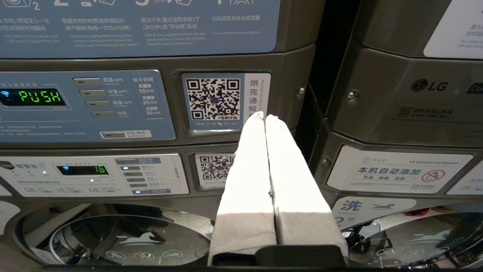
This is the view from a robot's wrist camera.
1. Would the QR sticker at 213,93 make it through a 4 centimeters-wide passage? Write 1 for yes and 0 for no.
0
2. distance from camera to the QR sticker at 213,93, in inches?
11.4 inches.
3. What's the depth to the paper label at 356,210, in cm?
48.6 centimeters.
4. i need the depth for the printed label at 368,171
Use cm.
39.9 centimeters.
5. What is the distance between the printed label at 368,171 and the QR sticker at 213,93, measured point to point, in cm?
28.3 centimeters.
